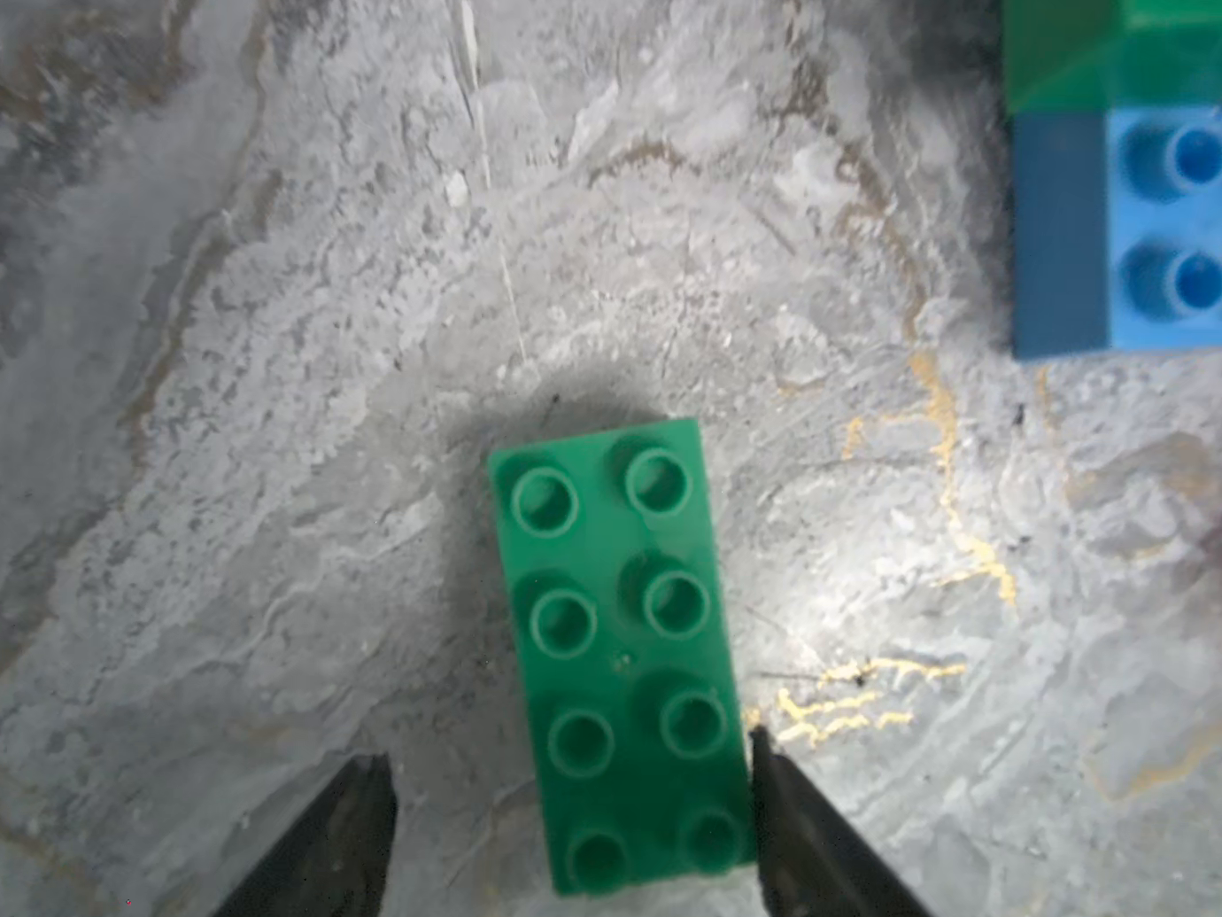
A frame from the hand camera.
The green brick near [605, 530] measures 0.03 meters across.
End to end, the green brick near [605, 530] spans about 0.06 meters.
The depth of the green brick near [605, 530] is 0.08 meters.
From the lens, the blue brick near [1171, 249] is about 0.09 meters away.
